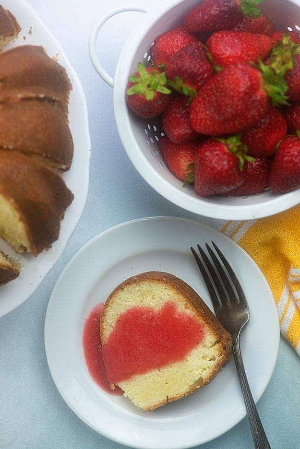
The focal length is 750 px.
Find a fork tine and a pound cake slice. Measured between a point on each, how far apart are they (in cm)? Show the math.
Fork tine: pixel (207, 281), depth ≈ 53.8 cm
Pound cake slice: pixel (161, 339), depth ≈ 53.4 cm
Gap across the image ≈ 5.3 cm
Depth gap = 53.8 - 53.4 = 0.4 cm
Distance = sqrt(gap across the image^2 + depth gap^2) = sqrt(5.3^2 + 0.4^2) = 5.3 cm
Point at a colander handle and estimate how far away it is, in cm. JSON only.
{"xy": [94, 39], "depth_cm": 48.7}
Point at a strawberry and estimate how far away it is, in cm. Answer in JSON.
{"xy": [234, 100], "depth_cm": 45.1}
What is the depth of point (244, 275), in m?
0.536
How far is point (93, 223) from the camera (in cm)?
54.7
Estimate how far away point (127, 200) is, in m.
0.550
